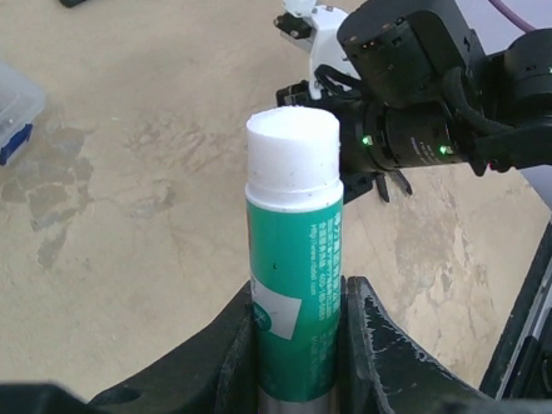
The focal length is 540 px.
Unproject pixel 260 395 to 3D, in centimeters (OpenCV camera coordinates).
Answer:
(-0.3, 4.3, 12.4)

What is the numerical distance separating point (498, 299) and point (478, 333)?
65mm

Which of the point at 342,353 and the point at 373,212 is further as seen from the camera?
the point at 373,212

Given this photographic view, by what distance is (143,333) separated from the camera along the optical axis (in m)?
0.409

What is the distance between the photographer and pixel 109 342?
1.296ft

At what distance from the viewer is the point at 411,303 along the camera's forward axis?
55.1cm

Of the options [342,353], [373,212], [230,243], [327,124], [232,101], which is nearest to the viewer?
[327,124]

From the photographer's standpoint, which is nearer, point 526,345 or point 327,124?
point 327,124

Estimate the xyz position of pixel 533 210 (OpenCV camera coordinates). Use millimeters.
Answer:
(374, 6, 741)

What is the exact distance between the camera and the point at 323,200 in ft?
0.329

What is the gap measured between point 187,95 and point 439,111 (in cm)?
26.5

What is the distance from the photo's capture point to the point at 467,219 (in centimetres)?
65.4

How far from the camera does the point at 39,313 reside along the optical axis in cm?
38.1

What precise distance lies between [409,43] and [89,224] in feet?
0.882

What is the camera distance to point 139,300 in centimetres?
41.7

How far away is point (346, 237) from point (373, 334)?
44.1cm

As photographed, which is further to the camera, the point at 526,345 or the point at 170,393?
the point at 526,345

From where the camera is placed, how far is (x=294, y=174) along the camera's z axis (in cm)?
9.7

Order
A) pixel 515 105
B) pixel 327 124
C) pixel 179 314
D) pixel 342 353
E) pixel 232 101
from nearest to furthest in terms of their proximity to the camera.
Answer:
pixel 327 124 < pixel 342 353 < pixel 515 105 < pixel 179 314 < pixel 232 101

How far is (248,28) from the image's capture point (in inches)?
23.27

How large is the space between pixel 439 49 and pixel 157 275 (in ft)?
0.881

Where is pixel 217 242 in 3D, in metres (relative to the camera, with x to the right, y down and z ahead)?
(-0.048, 0.030, 0.468)

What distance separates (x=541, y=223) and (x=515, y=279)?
132 mm
